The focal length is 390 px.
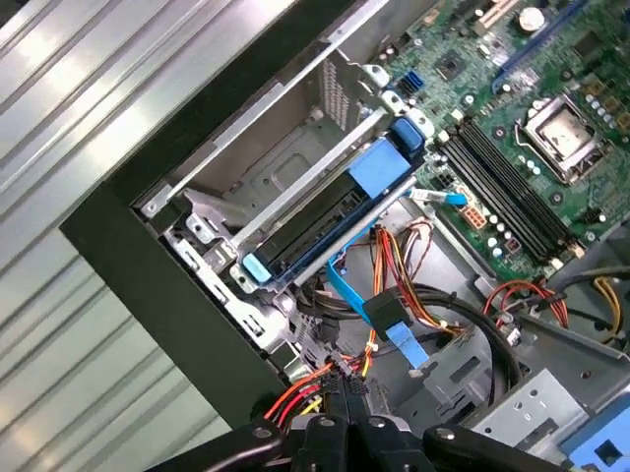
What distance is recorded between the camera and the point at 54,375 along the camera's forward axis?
1.244 ft

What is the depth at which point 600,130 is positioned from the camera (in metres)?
0.33

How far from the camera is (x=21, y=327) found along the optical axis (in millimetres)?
380

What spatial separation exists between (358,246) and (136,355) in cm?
23.9

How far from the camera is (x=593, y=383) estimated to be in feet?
0.69

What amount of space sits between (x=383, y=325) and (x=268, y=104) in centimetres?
12.1

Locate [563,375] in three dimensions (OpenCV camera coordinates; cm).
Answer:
(15.0, 8.1, 23.3)

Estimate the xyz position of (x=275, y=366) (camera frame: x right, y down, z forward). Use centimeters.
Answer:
(-2.0, 6.3, 19.6)

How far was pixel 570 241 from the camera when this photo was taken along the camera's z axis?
1.053ft

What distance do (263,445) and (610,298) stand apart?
0.992 feet

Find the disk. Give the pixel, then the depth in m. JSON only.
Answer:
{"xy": [330, 221], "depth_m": 0.208}

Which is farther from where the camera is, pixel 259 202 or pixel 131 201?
pixel 259 202

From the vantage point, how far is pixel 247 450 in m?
0.10

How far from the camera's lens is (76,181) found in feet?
1.23

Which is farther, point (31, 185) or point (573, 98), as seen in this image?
point (31, 185)

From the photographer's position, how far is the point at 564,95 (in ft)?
1.08

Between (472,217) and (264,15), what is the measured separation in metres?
0.27

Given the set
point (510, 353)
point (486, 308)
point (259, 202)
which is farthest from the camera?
point (259, 202)
